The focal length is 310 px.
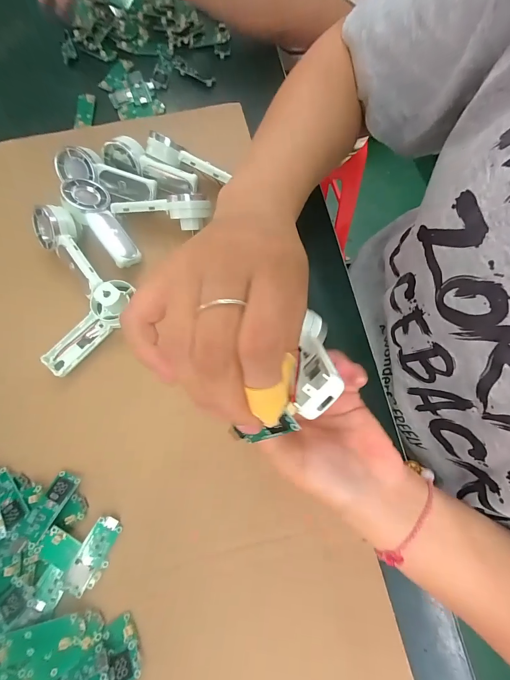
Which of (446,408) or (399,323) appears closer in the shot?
(446,408)

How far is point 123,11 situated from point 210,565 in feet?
2.155

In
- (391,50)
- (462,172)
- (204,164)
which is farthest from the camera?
(204,164)

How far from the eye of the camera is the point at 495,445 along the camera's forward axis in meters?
0.181

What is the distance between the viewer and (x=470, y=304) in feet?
0.590

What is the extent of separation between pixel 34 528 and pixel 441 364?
0.986 feet

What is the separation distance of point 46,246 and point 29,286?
0.076 metres

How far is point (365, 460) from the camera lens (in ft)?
0.616

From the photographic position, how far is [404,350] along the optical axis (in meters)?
0.240

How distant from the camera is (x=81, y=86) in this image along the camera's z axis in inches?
15.56

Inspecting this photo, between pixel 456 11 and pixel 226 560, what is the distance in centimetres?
43.3

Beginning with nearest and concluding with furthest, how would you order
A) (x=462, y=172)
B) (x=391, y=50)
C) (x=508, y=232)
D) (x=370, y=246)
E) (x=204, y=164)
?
(x=508, y=232)
(x=462, y=172)
(x=391, y=50)
(x=204, y=164)
(x=370, y=246)

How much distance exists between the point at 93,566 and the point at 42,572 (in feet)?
0.118

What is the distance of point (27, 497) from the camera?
0.226 metres

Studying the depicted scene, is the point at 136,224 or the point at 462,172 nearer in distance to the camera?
the point at 462,172

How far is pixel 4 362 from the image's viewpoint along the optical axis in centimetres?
29.4

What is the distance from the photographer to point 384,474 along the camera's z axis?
185 millimetres

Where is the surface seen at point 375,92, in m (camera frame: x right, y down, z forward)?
(0.091, -0.186, 0.234)

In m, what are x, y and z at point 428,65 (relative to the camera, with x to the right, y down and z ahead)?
(0.114, -0.180, 0.204)

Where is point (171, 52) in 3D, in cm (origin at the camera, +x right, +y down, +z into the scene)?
(-10.4, -35.8, 38.7)

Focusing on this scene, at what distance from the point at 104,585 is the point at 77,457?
0.294ft

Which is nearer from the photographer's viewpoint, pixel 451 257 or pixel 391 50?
pixel 451 257

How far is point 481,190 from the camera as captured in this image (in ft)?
0.549
